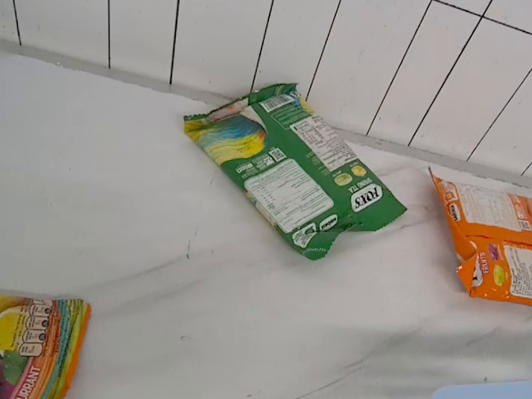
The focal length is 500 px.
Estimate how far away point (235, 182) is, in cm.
42.1
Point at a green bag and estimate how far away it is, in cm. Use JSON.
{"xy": [274, 146], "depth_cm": 45.1}
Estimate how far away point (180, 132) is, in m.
0.450
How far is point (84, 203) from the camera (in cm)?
38.2
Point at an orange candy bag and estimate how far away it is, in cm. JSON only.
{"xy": [518, 254], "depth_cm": 47.4}
